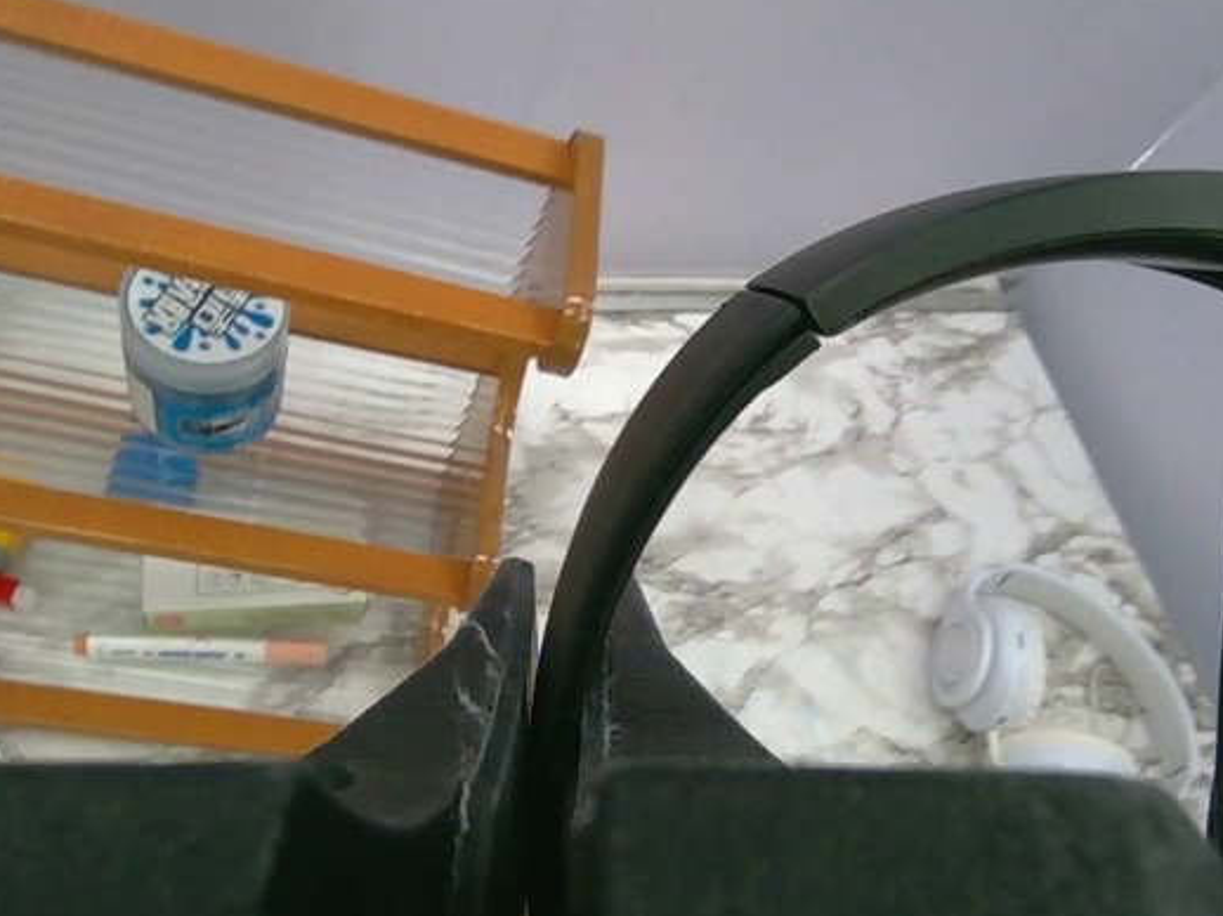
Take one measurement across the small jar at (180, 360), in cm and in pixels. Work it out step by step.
Real size ≈ 6.1 cm
Edge pixels: (123, 355), (285, 370)
Size in pixels = √((285 - 123)² + (370 - 355)²) = 163 px
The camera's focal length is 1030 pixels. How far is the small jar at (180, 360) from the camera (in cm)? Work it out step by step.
Depth = focal length · real size / size in pixels = 1030 · 6.1 / 163 = 38.5 cm
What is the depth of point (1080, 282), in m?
0.910
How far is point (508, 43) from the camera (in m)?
0.570
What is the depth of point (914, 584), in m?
0.734
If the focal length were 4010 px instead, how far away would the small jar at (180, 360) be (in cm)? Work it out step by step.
Depth = focal length · real size / size in pixels = 4010 · 6.1 / 163 = 150.1 cm
